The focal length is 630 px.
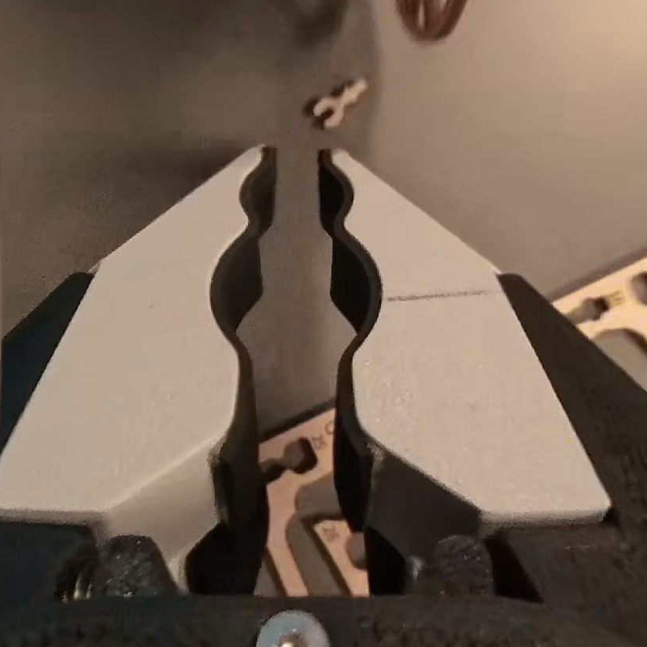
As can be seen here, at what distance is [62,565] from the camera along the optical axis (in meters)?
0.064

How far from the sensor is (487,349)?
0.281 feet

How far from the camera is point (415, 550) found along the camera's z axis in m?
0.078

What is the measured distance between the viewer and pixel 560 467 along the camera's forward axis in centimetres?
7.3

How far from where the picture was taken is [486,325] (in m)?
0.089

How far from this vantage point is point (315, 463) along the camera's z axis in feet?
0.560
